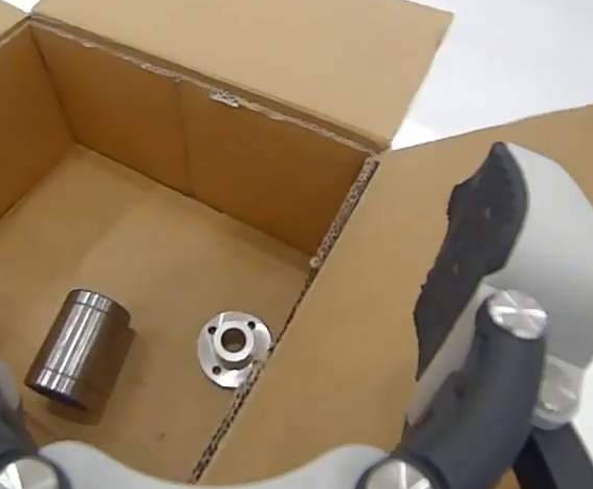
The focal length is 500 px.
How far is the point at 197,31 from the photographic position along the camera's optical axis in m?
0.33

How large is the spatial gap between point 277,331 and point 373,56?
219 millimetres

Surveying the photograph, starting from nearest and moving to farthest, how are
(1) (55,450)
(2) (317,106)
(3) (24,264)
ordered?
(1) (55,450), (2) (317,106), (3) (24,264)

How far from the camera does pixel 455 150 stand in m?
0.24

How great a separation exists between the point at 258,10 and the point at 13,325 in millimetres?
314

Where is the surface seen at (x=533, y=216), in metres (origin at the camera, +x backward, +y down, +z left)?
(-0.088, -0.005, -0.039)

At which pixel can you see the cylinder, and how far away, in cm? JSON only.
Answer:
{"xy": [79, 346], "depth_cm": 32.9}

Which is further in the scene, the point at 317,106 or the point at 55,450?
the point at 317,106

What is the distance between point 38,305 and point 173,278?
0.11 meters

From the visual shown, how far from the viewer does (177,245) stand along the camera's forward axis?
1.434ft

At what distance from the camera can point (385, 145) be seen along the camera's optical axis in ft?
0.99

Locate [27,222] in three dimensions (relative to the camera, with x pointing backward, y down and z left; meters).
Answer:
(-0.439, -0.017, 0.249)

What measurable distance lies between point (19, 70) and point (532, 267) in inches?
16.69

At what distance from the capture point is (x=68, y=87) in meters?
0.40

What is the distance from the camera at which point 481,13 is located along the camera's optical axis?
181.6 cm

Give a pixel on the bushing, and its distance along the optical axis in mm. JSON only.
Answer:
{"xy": [234, 341], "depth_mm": 397}

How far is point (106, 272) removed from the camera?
421 millimetres

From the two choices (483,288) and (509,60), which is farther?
(509,60)

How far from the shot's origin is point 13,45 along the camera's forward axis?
1.169 feet
